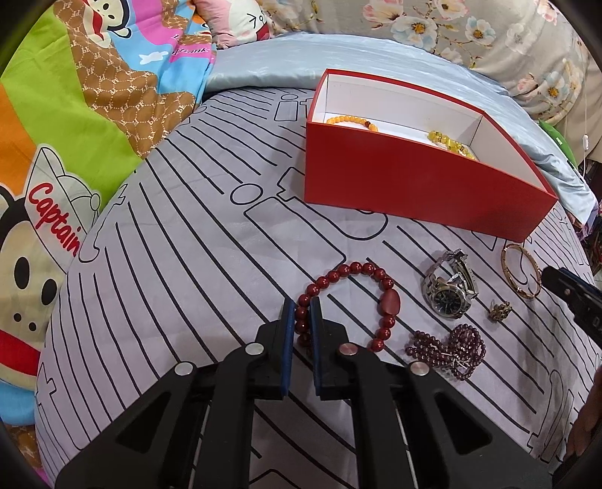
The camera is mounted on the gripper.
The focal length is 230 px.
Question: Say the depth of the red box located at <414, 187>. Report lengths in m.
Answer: 0.142 m or so.

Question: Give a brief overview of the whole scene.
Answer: A gripper reaches over a bed-like surface covered in grey patterned fabric, where several pieces of jewelry lie in front of an open box. Two more yellowish or orange items are inside the box. Colorful cartoon fabric is on the left, and floral fabric is in the background.

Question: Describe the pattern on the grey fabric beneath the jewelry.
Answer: It has dark, roughly parallel lines along with outlined shapes on a grey background.

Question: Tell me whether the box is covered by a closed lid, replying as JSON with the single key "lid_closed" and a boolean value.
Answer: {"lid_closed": false}

